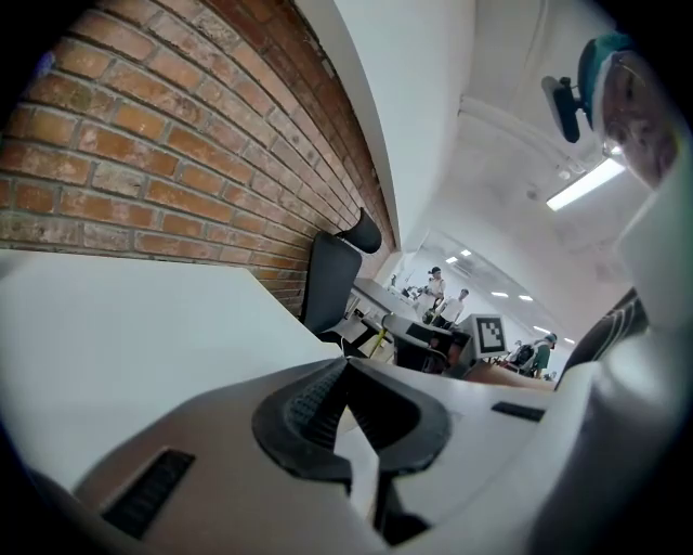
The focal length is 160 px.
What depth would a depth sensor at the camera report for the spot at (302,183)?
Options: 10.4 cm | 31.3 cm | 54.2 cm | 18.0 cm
54.2 cm
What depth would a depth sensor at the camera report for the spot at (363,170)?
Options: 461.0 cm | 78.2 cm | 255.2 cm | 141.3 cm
78.2 cm
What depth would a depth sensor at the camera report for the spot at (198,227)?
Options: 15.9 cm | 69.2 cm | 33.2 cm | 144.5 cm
33.2 cm
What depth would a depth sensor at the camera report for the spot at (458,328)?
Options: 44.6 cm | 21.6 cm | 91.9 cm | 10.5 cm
21.6 cm
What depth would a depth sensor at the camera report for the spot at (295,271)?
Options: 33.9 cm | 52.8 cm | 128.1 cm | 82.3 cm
82.3 cm
